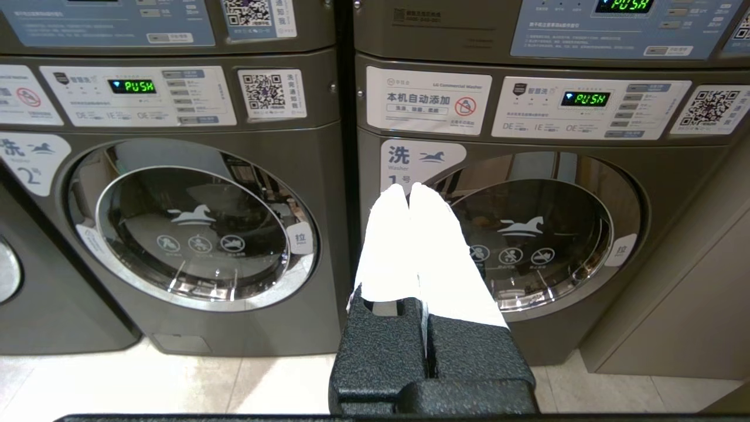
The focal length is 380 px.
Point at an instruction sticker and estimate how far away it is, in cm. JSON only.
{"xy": [420, 101], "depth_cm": 62.1}
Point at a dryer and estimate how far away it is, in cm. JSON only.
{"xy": [566, 145], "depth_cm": 66.0}
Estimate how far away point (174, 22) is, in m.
0.547
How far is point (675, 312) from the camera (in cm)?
104.0
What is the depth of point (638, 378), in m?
1.266
